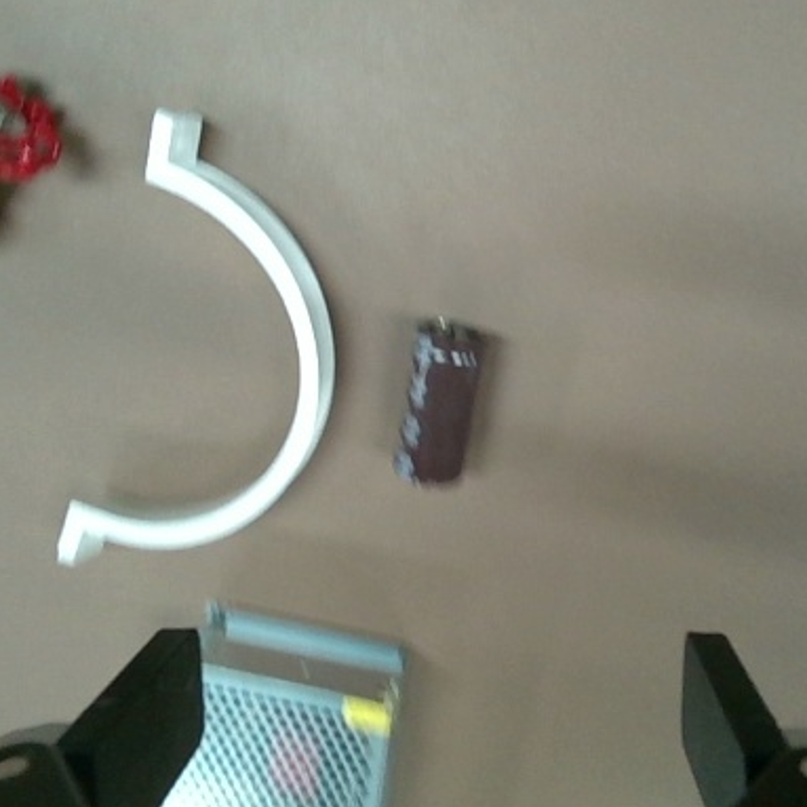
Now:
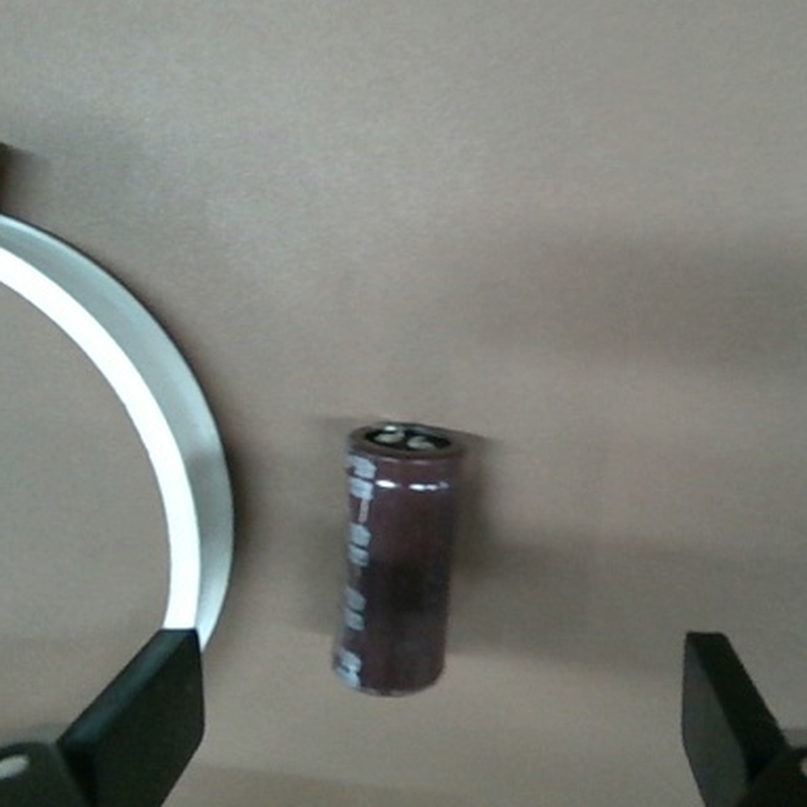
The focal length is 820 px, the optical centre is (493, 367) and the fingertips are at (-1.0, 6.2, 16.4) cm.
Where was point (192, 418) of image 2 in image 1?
[317, 308]
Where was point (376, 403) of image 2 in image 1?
[432, 307]
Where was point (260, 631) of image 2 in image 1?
[345, 447]
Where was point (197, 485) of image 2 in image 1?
[319, 349]
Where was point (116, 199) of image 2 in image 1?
[277, 161]
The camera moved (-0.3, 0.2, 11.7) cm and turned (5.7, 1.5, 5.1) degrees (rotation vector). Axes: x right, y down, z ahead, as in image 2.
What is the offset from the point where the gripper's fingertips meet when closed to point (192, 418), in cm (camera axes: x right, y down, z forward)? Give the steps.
Match in image 1: (317, 308)
Lens distortion: small
Corrected for the turn = (317, 308) rotated by (-5.7, -1.5, -5.1) degrees = (294, 406)
Parallax in x = 294 - 192 = 102 px
Pixels from centre = 294 - 493 = -199 px
Depth = (focal length * move right - pixels from centre * move ahead) / parallax = (820 * (-0.3) - (-199) * 11.7) / 102 = (-246 - (-2328.3)) / 102 = 2082.3 / 102 = 20.4 cm
Right of the camera = (x - centre x) * depth / focal length = (192 - 493) * 20.4 / 820 = -7.5 cm
Down from the camera = (y - centre y) * depth / focal length = (418 - 367) * 20.4 / 820 = 1.3 cm
Offset = (right, down, depth) - fingertips = (-7.5, 1.3, 20.4) - (-1.0, 6.2, 16.4) = (-6.5, -4.9, 4.0) cm
If I closed now, would that point be between the fingertips? no
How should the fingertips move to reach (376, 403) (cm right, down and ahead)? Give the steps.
Match in image 1: (432, 307)
Lens distortion: small
Corrected for the turn = (432, 307) rotated by (-5.7, -1.5, -5.1) degrees = (409, 395)
Parallax in x = 409 - 376 = 33 px
Pixels from centre = 409 - 493 = -84 px
Depth = (focal length * move right - pixels from centre * move ahead) / parallax = (820 * (-0.3) - (-84) * 11.7) / 33 = (-246 - (-982.8)) / 33 = 736.8 / 33 = 22.3 cm
Right of the camera = (x - centre x) * depth / focal length = (376 - 493) * 22.3 / 820 = -3.2 cm
Down from the camera = (y - centre y) * depth / focal length = (403 - 367) * 22.3 / 820 = 1.0 cm
Offset = (right, down, depth) - fingertips = (-3.2, 1.0, 22.3) - (-1.0, 6.2, 16.4) = (-2.2, -5.2, 5.9) cm
If I closed now, would that point be between the fingertips? no
